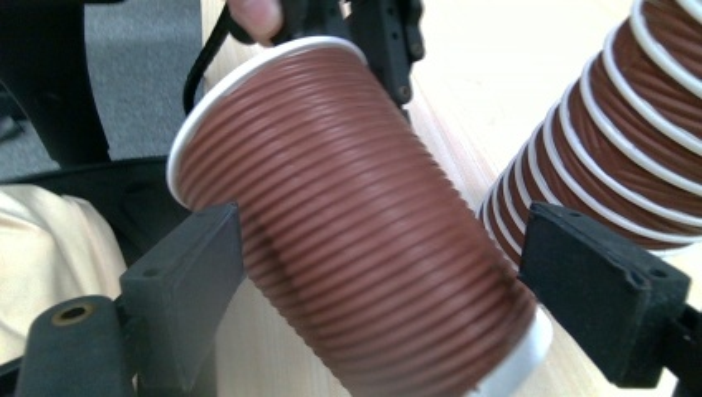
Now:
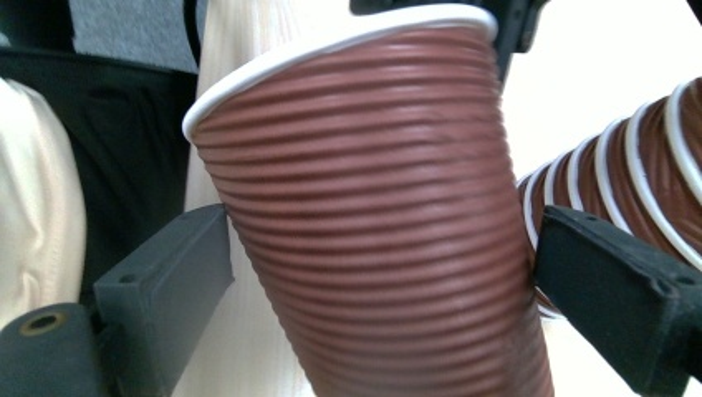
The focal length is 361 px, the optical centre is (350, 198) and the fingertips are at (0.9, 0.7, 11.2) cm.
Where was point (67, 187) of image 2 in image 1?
[117, 273]
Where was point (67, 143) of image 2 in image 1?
[112, 237]
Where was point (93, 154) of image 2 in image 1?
[135, 242]
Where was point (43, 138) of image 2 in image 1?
[93, 235]
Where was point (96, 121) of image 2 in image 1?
[134, 213]
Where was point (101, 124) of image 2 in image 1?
[138, 215]
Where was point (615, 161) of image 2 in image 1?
[558, 139]
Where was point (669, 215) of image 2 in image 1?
[607, 170]
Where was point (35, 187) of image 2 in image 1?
[92, 277]
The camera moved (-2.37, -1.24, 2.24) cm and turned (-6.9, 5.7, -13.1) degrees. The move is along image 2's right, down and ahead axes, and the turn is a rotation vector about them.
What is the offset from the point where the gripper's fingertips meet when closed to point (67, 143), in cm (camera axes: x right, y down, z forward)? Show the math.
Same point in image 1: (112, 237)
Lens distortion: small, but the point shifts too little to triangulate reliably
Depth ≈ 24.5 cm
Right of the camera ≈ -19.4 cm
Down from the camera ≈ -3.8 cm
Offset = (right, down, depth) − fingertips = (-19.4, -3.8, 24.5) − (0.9, 0.7, 11.2) = (-20.3, -4.5, 13.3) cm
Between the fingers? no
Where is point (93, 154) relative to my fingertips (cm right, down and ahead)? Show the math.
Same point in image 1: (135, 242)
Lens distortion: small, but the point shifts too little to triangulate reliably
Depth ≈ 25.2 cm
Right of the camera ≈ -18.1 cm
Down from the camera ≈ -3.1 cm
Offset = (right, down, depth) − fingertips = (-18.1, -3.1, 25.2) − (0.9, 0.7, 11.2) = (-19.0, -3.8, 14.0) cm
Between the fingers? no
